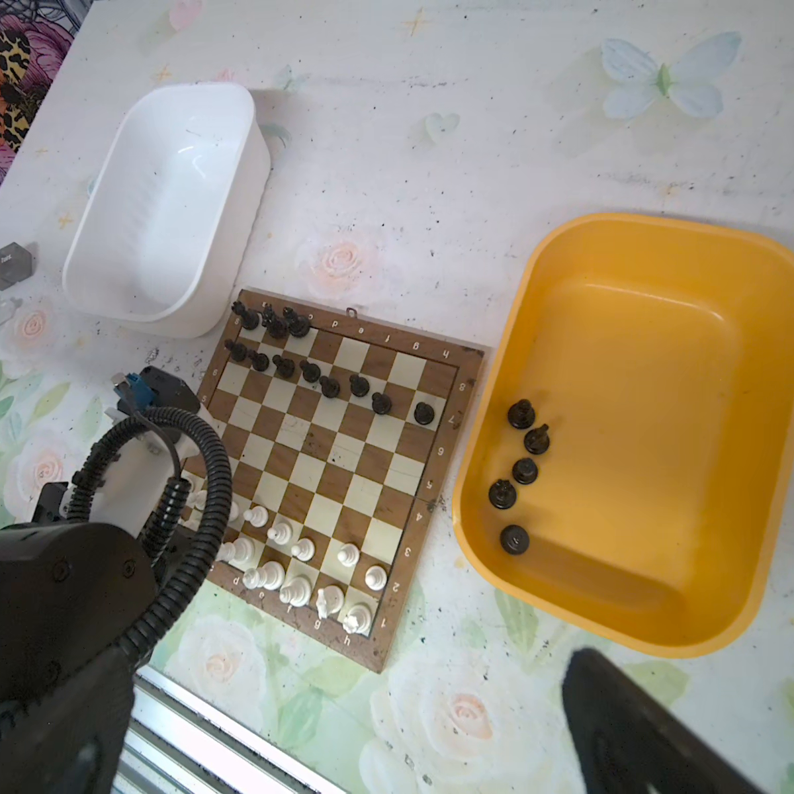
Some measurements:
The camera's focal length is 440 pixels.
Should someone who says the black chessman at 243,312 appears left of the gripper in the wrist camera view be corrected? no
Seen from the camera, to align the gripper with the black chessman, should I move the black chessman right or left? right
If the yellow plastic tray at 658,349 were pushed sideways toward the image's nearest edge, would it go left or right? right
